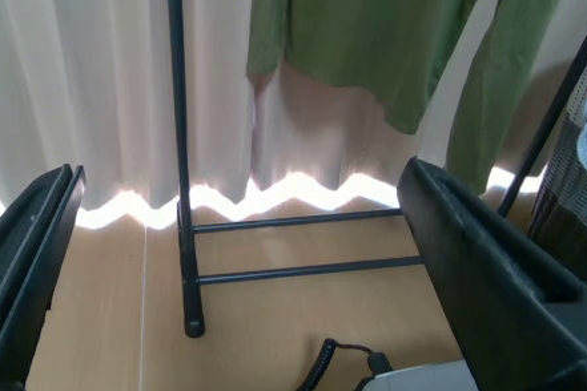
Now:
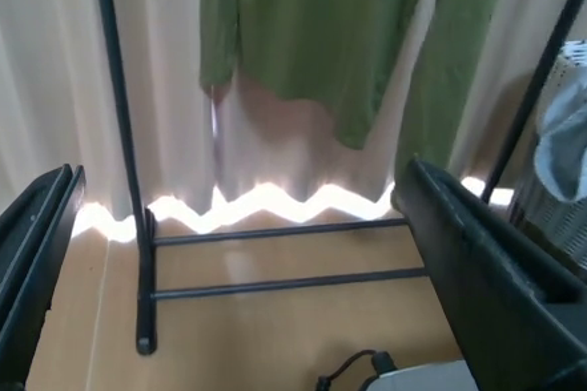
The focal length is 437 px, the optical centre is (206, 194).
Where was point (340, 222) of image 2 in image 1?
[367, 210]
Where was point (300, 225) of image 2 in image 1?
[329, 213]
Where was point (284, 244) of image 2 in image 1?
[318, 230]
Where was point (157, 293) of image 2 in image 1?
[200, 278]
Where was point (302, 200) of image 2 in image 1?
[333, 188]
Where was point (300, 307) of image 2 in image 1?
[339, 291]
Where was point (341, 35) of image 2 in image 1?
[398, 24]
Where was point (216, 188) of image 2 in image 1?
[251, 176]
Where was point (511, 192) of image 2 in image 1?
[541, 179]
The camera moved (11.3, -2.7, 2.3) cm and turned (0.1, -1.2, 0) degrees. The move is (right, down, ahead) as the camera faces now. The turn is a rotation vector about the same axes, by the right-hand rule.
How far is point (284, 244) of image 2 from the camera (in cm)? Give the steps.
Match in image 1: (318, 230)
Lens distortion: small
With the camera's turn undone = (318, 230) rotated by (-0.1, 1.2, 0) degrees = (328, 231)
Parallax in x = 328 - 284 = 44 px
Pixels from centre = 328 - 206 = 122 px
Depth = (focal length * move right - pixels from centre * move ahead) / parallax = (437 * 11.3 - 122 * 2.3) / 44 = (4938.1 - 280.6) / 44 = 4657.5 / 44 = 105.9 cm
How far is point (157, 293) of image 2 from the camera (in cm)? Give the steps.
Match in image 1: (200, 278)
Lens distortion: small
With the camera's turn undone = (200, 278) rotated by (-0.1, 1.2, 0) degrees = (209, 279)
Parallax in x = 209 - 157 = 52 px
Pixels from centre = 209 - 206 = 3 px
Depth = (focal length * move right - pixels from centre * move ahead) / parallax = (437 * 11.3 - 3 * 2.3) / 52 = (4938.1 - 6.9) / 52 = 4931.2 / 52 = 94.8 cm
